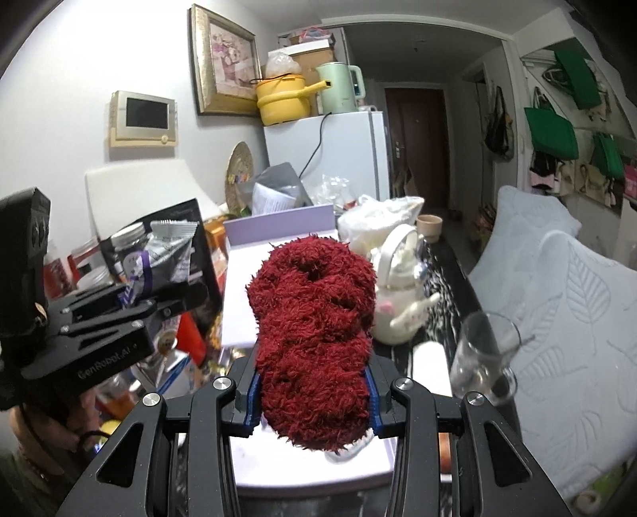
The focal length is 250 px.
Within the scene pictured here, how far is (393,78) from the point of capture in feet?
8.290

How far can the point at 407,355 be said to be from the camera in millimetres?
365

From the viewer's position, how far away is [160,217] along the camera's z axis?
15.08 inches

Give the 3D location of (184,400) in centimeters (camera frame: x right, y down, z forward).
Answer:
(-4.4, 4.5, 6.8)

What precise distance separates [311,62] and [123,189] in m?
1.007

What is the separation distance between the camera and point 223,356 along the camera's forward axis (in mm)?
340

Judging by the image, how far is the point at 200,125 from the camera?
0.653m

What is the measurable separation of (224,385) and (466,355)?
10.89 inches

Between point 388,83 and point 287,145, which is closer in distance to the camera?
point 287,145

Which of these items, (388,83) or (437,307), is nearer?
(437,307)

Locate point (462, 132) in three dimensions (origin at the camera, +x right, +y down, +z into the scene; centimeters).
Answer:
(198.3, -184.9, 243.4)

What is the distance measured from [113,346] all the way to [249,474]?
0.835ft

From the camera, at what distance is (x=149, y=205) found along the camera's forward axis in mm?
486

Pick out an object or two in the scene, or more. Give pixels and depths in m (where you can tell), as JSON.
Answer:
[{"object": "open lavender box", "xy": [278, 230], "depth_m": 0.479}, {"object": "white teapot", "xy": [398, 302], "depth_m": 0.337}, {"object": "quilted sofa cover", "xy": [557, 298]}, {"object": "glass mug", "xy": [482, 358]}, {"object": "small cup", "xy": [429, 226], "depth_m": 0.683}]

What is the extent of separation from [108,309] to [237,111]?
0.938 m

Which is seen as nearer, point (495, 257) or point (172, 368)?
point (172, 368)

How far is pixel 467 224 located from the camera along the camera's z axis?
273.1cm

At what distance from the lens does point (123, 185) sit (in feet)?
1.366
